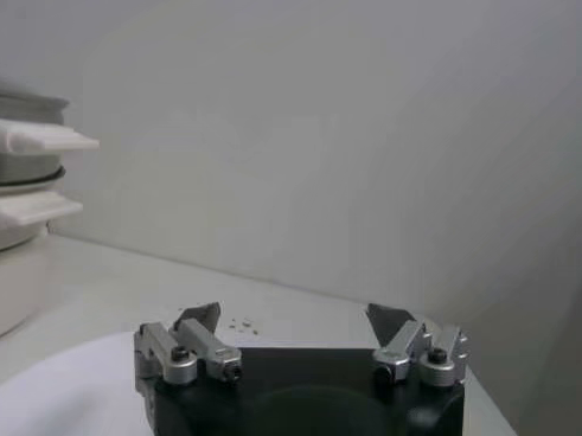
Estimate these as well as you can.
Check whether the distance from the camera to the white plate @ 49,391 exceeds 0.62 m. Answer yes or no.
No.
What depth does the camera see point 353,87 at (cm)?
55.8 cm.
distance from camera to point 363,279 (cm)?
61.5 cm.
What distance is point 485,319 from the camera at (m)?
0.616 m.
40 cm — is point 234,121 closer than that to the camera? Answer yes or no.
No.
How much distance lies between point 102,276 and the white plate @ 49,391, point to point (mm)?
254 mm.
